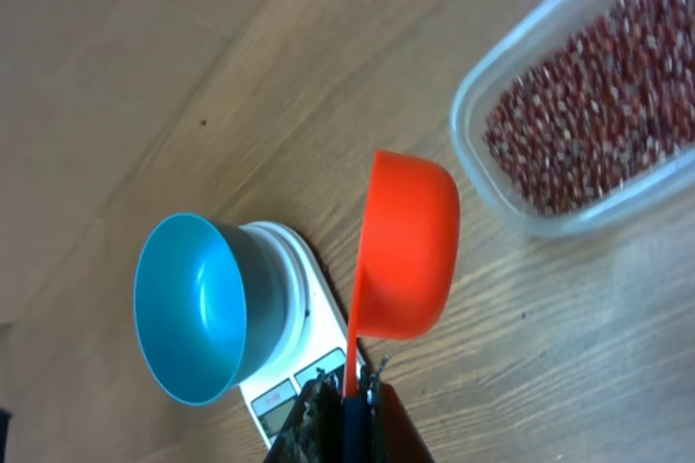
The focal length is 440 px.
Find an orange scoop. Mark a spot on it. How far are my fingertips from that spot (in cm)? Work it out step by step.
Where the fingertips would meet: at (363, 406), depth ~ 9.5 cm
Orange scoop: at (408, 246), depth ~ 12.0 cm
Ahead = object depth - fingertip depth = 12.0 - 9.5 = 2.5 cm
Right of the fingertips ~ 1.2 cm
Down from the fingertips ~ -3.4 cm
Total distance = sqrt(ahead**2 + right**2 + down**2) = sqrt(2.5**2 + 1.2**2 + (-3.4)**2) = 4.4 cm
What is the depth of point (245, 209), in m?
0.49
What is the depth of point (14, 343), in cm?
89.1
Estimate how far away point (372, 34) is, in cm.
39.8
